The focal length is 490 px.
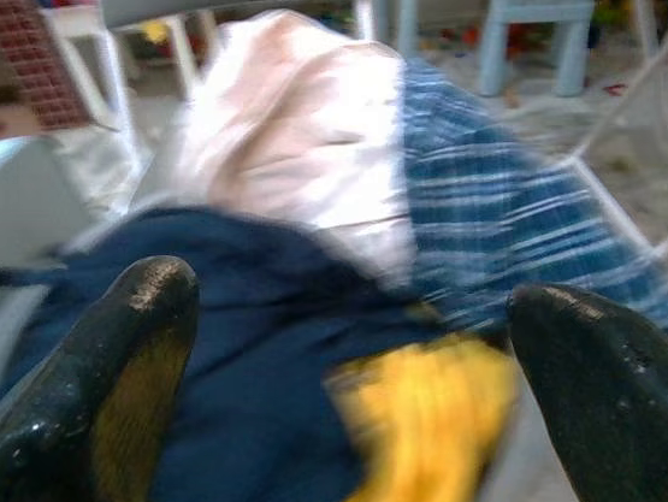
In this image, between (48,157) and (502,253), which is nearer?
(502,253)

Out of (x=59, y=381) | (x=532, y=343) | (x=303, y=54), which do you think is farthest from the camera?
(x=303, y=54)

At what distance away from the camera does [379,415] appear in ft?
0.858

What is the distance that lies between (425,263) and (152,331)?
24.7 cm

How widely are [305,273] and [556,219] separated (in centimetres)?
15.0

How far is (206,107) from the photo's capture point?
34.8 cm

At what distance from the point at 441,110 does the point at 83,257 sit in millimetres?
260

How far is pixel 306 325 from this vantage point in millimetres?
286

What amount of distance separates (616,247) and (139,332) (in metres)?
0.254

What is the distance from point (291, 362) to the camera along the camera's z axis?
0.880ft

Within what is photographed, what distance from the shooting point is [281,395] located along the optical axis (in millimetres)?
253

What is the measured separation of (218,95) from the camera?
343 mm

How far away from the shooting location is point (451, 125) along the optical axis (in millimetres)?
296

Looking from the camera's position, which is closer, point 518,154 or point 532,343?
point 532,343

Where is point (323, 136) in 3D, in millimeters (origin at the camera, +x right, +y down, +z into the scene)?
(-8, -80, 337)

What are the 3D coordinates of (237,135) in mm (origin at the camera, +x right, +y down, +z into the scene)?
(-69, -82, 341)

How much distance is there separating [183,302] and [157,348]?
14 mm

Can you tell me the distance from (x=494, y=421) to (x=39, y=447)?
268mm

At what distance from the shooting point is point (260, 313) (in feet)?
0.932

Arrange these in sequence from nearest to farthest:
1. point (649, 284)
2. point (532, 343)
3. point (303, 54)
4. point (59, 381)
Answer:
1. point (59, 381)
2. point (532, 343)
3. point (649, 284)
4. point (303, 54)

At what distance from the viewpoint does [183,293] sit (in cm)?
8.9

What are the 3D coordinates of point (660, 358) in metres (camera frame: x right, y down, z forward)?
(0.044, 0.015, 0.065)
